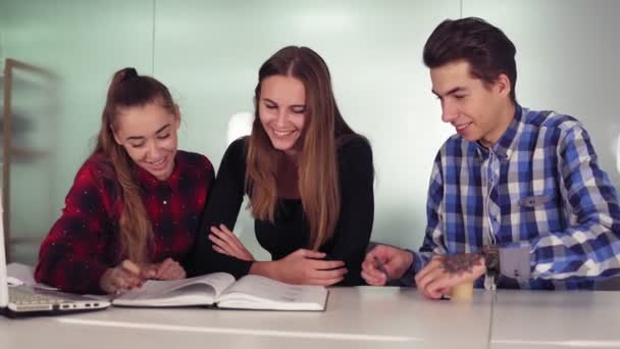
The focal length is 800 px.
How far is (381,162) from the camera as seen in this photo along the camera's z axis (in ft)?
11.6

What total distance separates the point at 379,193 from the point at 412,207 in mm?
157

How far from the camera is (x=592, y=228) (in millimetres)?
1593

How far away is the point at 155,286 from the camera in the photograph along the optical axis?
5.21 feet

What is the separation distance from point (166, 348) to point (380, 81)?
8.60 ft

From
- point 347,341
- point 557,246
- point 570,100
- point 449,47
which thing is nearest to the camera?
point 347,341

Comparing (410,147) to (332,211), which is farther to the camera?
(410,147)

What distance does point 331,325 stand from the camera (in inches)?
49.1

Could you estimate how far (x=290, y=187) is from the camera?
213 centimetres

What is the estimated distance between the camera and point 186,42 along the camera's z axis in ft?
12.4

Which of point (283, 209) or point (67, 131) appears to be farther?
point (67, 131)

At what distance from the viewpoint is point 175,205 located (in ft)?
6.72

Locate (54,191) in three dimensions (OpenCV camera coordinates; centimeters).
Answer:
(-126, 8, 393)

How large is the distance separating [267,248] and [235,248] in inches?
7.7

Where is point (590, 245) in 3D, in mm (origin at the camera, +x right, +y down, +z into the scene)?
(553, 139, 1567)

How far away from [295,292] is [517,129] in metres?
0.72

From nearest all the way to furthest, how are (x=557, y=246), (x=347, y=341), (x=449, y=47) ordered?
(x=347, y=341) → (x=557, y=246) → (x=449, y=47)

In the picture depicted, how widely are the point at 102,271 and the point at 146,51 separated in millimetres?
2275

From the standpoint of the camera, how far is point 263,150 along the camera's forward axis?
212 centimetres

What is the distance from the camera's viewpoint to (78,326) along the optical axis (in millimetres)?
1226

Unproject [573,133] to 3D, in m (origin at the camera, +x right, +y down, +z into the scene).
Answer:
(0.59, -0.09, 1.80)

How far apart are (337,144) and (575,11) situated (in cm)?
179
